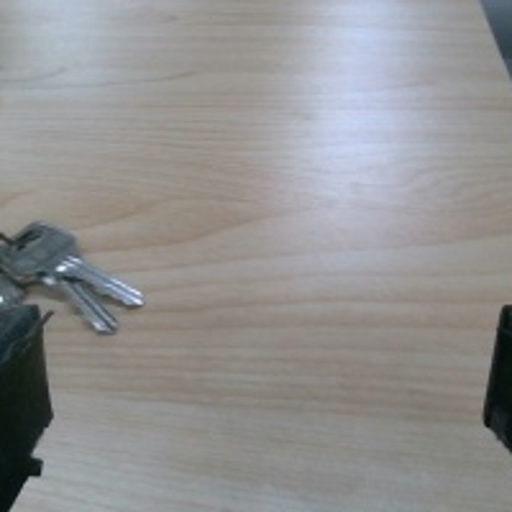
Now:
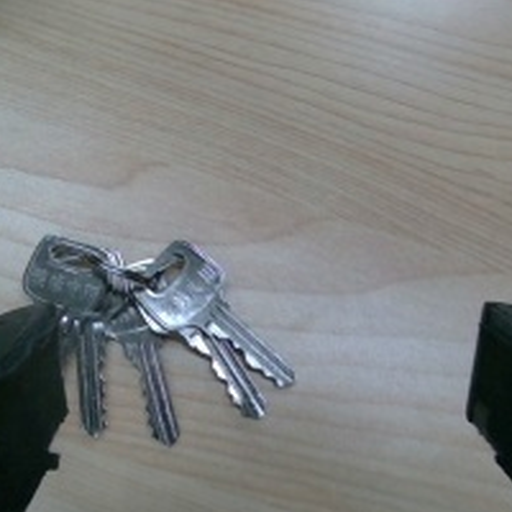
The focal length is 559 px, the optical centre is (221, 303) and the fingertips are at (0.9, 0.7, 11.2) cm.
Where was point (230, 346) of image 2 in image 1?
[82, 284]
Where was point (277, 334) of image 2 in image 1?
[129, 275]
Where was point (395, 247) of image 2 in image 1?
[221, 208]
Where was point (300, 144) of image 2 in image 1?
[139, 164]
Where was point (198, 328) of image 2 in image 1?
[52, 274]
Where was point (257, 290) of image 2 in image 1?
[109, 250]
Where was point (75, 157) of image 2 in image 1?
out of view
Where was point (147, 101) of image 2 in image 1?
[19, 161]
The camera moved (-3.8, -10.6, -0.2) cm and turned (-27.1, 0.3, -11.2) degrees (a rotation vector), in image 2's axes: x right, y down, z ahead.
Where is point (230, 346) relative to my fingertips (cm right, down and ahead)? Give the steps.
In image 1: (82, 284)
Lens distortion: small
Without the rotation = (82, 284) rotated by (27.1, -0.3, 11.2) degrees = (93, -40)
Parallax in y = -40 - 346 = -386 px
Pixels from centre = -40 - 303 = -343 px
Depth = (focal length * move down - pixels from centre * move ahead) / parallax = (559 * (-10.6) - (-343) * (-0.2)) / (-386) = (-5925.4 - 68.6) / (-386) = -5994 / (-386) = 15.5 cm
Right of the camera = (x - centre x) * depth / focal length = (230 - 221) * 15.5 / 559 = 0.2 cm
Down from the camera = (y - centre y) * depth / focal length = (346 - 303) * 15.5 / 559 = 1.2 cm
From the fingertips = (right, down, depth) - fingertips = (0.2, 1.2, 15.5) - (0.9, 0.7, 11.2) = (-0.7, 0.5, 4.3) cm
Between the fingers? no
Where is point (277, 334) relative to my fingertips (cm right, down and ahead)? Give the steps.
In image 1: (129, 275)
Lens distortion: small
Without the rotation = (129, 275) rotated by (27.1, -0.3, 11.2) degrees = (148, -40)
Parallax in y = -40 - 334 = -374 px
Pixels from centre = -40 - 303 = -343 px
Depth = (focal length * move down - pixels from centre * move ahead) / parallax = (559 * (-10.6) - (-343) * (-0.2)) / (-374) = (-5925.4 - 68.6) / (-374) = -5994 / (-374) = 16.0 cm
Right of the camera = (x - centre x) * depth / focal length = (277 - 221) * 16.0 / 559 = 1.6 cm
Down from the camera = (y - centre y) * depth / focal length = (334 - 303) * 16.0 / 559 = 0.9 cm
From the fingertips = (right, down, depth) - fingertips = (1.6, 0.9, 16.0) - (0.9, 0.7, 11.2) = (0.7, 0.2, 4.8) cm
Between the fingers? no
